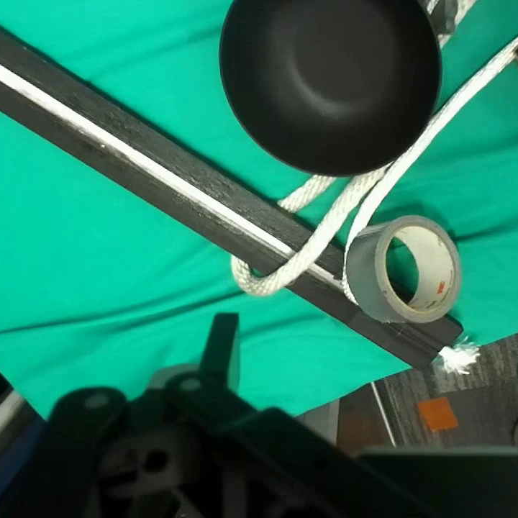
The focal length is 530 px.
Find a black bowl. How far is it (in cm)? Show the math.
Pixel: (331, 86)
Endpoints: (224, 88), (439, 88)
Span in pixels = 439 - 224 = 215 px
True span ~ 17.3 cm
Depth = focal length * true span / span in pixels = 530 * 17.3 / 215 = 42.6 cm
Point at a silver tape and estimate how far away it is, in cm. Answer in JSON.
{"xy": [368, 273], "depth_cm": 46.8}
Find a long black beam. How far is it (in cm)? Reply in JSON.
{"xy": [137, 155], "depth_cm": 50.3}
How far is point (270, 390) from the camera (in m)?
0.627
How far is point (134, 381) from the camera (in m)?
0.657
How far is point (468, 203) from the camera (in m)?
0.512
